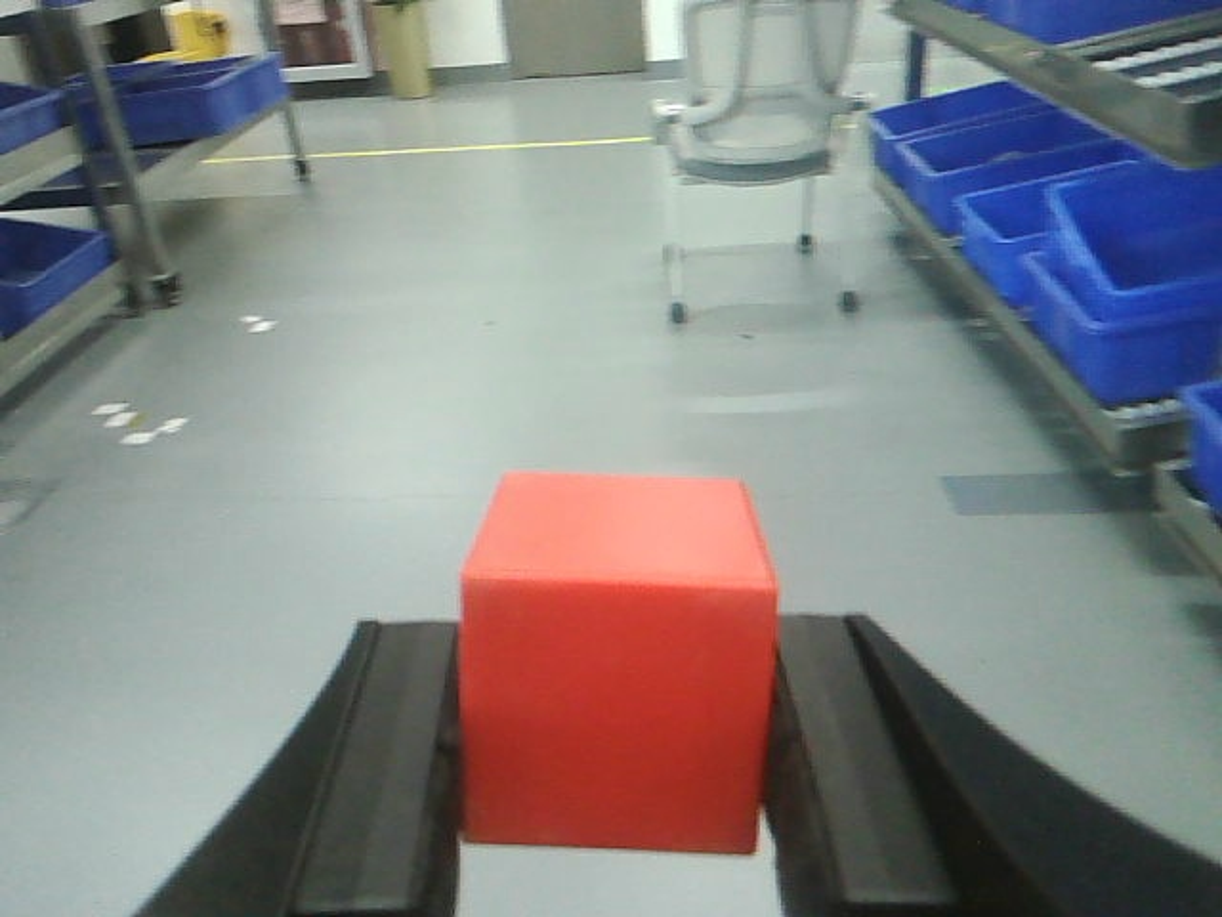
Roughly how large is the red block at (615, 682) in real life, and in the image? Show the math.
True span ≈ 4.7 cm
Edges: (609, 847), (624, 477)
Span in pixels = √((624 − 609)² + (847 − 477)²) = 370 px
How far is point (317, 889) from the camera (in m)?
0.08
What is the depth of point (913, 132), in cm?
270.8
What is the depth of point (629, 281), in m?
2.85
